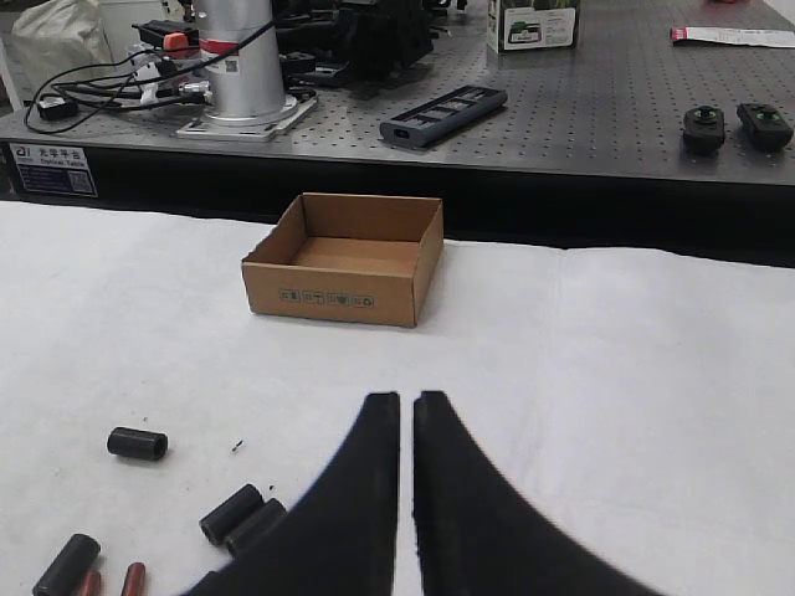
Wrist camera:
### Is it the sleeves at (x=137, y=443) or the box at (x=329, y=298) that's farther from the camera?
It would be the box.

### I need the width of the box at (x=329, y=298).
17.3 cm

